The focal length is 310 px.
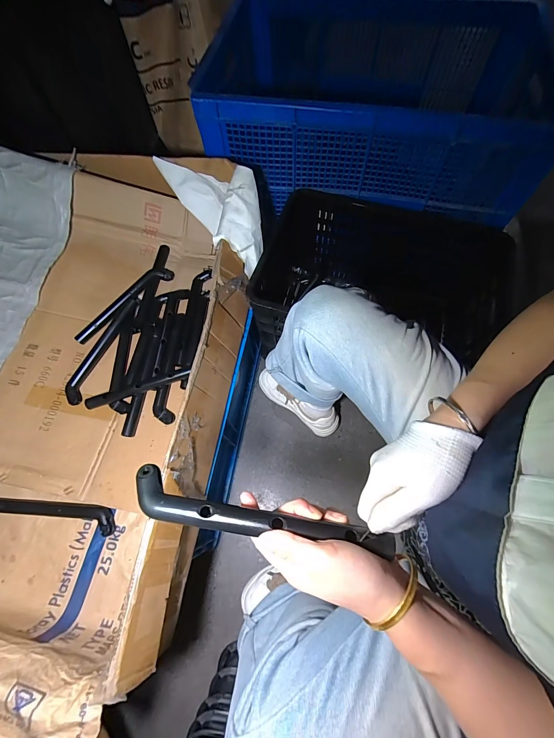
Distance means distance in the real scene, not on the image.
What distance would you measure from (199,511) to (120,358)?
487 millimetres

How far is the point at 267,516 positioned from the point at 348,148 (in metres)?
0.740

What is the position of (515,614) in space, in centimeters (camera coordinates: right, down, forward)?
(14.4, 14.7, 18.1)

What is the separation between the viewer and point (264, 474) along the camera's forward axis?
31.71 inches

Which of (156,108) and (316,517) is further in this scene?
(156,108)

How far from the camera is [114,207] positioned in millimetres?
733

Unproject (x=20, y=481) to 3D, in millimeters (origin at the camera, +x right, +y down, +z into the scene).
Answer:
(-458, 202, 582)

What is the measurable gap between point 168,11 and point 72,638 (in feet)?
4.121

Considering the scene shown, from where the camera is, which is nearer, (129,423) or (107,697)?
(107,697)

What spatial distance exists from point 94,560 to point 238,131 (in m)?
0.878

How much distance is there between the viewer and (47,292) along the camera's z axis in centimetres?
70.2

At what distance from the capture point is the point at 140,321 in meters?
0.700

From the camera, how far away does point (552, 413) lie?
20.1 centimetres

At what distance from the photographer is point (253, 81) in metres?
0.910

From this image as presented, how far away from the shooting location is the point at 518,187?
0.656 metres

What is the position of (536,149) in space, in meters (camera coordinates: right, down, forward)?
(0.538, -0.455, 0.603)

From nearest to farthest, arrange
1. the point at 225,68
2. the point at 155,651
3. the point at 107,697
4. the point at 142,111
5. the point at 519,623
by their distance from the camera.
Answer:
the point at 519,623, the point at 107,697, the point at 155,651, the point at 225,68, the point at 142,111

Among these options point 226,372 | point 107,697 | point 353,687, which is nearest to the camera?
point 353,687

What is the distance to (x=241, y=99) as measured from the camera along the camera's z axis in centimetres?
59.2

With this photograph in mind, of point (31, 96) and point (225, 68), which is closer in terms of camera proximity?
point (31, 96)

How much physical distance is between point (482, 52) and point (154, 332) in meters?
1.124

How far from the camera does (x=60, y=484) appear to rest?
1.908ft

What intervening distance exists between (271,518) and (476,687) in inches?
7.41
